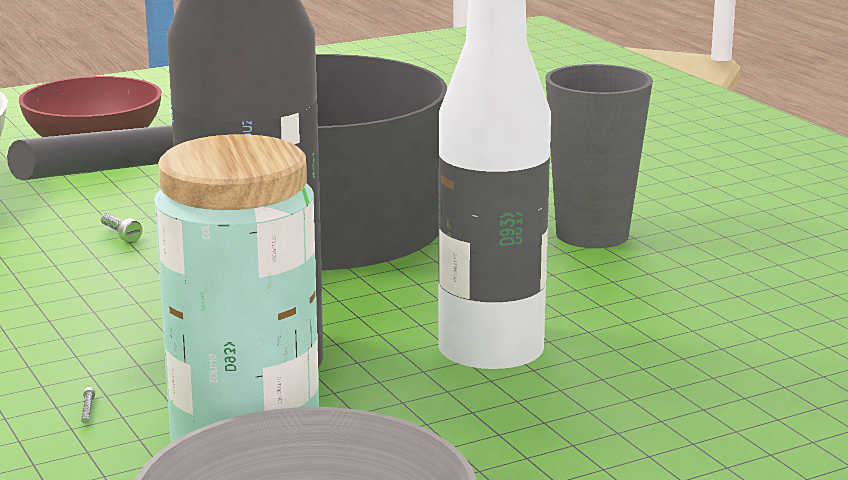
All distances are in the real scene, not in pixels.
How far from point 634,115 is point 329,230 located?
0.20 metres

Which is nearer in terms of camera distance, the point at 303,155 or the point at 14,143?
the point at 303,155

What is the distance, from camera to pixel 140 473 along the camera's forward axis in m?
0.71

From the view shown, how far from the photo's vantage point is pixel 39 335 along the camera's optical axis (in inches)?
36.47

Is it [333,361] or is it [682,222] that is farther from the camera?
[682,222]

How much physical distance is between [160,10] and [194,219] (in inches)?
82.08

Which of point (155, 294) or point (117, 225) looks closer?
point (155, 294)

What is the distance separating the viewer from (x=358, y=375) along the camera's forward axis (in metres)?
0.88

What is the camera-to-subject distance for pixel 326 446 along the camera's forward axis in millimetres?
760

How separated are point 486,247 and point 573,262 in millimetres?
179

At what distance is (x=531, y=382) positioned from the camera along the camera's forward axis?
871mm

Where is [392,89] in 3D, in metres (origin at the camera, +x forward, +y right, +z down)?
(1.125, -0.022, -0.105)

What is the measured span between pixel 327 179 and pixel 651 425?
276 millimetres

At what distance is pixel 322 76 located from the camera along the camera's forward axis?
1.14 m

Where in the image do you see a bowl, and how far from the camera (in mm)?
(90,102), 1286 mm

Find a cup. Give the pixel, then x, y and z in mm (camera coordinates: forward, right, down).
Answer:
(596,150), at (1018, 109, -57)

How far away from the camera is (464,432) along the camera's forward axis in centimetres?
81.9

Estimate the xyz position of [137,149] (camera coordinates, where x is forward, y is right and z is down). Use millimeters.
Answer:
(916, -163, -52)

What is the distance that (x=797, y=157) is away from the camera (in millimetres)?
1220
